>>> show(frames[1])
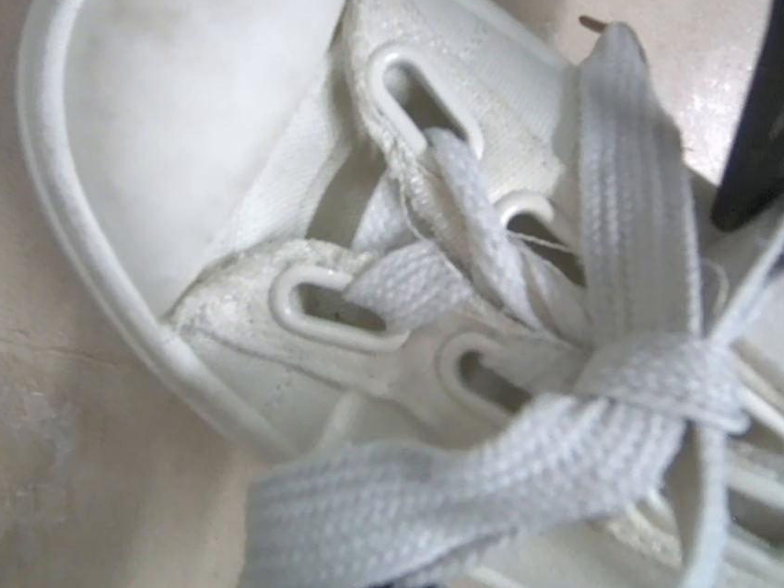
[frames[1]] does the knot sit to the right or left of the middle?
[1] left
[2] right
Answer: 2
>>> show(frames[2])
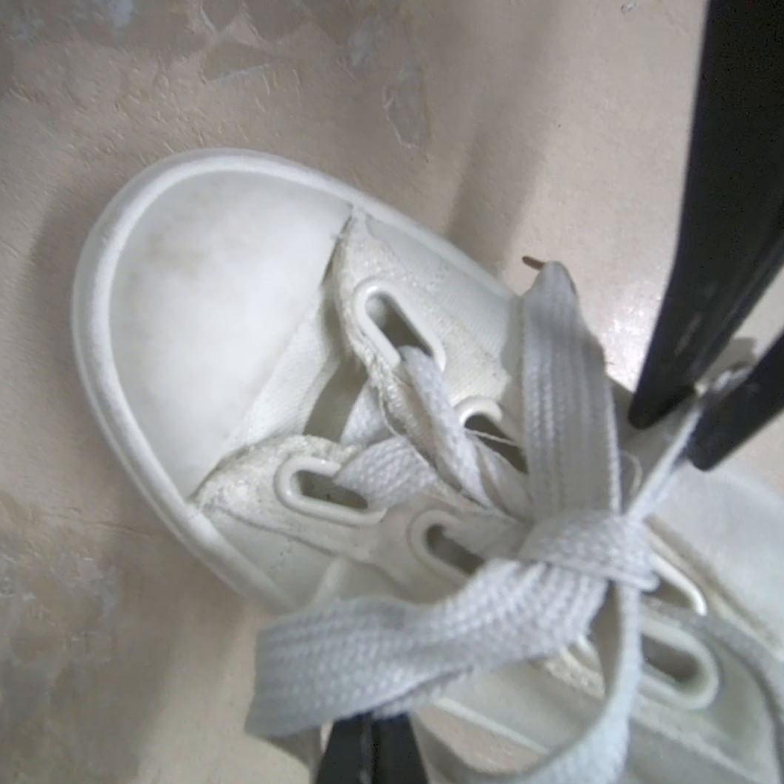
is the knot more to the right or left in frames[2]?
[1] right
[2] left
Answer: 1
